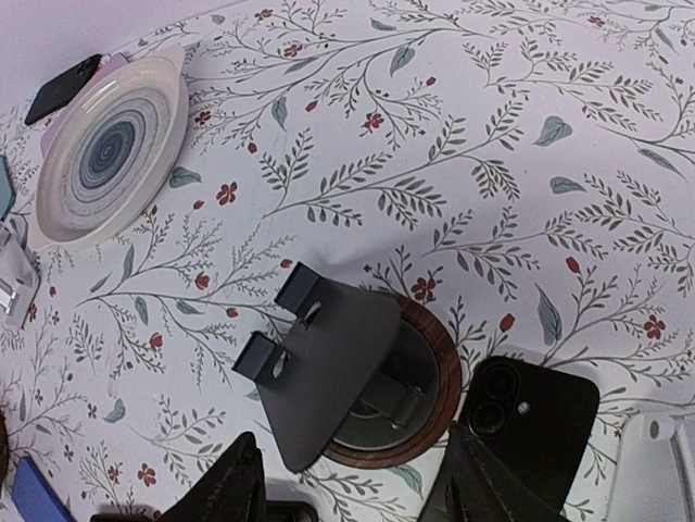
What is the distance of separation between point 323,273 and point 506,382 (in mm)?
114

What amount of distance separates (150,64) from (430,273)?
0.994 feet

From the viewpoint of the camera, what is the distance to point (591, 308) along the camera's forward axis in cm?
16.9

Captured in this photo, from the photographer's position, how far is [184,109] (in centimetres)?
24.5

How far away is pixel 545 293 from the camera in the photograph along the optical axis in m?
0.177

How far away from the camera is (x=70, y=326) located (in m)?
0.240

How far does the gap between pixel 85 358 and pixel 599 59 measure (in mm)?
456

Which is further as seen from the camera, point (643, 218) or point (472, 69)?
point (472, 69)

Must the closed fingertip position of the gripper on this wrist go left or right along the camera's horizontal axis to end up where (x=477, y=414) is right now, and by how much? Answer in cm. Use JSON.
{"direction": "right", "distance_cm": 6.1}

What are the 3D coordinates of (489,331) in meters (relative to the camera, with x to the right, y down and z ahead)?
(0.072, 0.037, 0.179)

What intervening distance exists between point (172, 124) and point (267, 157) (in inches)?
3.08

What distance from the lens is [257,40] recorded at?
28.0 centimetres

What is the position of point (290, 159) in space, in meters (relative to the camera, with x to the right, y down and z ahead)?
(-0.038, -0.064, 0.233)

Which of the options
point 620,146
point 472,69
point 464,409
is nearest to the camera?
point 464,409

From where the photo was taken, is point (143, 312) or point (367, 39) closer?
point (143, 312)

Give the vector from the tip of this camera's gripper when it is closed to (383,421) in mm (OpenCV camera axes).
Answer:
(15, 26, 72)

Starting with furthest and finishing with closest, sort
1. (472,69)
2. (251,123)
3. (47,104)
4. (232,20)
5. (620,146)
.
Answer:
(47,104) > (232,20) > (251,123) > (472,69) > (620,146)

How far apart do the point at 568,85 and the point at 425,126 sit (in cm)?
11.2

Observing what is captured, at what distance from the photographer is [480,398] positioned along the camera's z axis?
0.537 ft

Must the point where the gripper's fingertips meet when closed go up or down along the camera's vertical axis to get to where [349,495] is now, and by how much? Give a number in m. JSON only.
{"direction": "down", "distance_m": 0.073}

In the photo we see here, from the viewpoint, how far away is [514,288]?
182 mm

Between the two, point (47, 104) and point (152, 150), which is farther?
point (47, 104)

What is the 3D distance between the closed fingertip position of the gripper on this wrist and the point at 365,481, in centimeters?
10.0

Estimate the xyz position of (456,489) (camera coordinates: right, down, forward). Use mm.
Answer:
(29, 61, 82)

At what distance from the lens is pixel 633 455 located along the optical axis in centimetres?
13.5

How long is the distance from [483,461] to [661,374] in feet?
0.539

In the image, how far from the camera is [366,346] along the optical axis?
11.5 cm
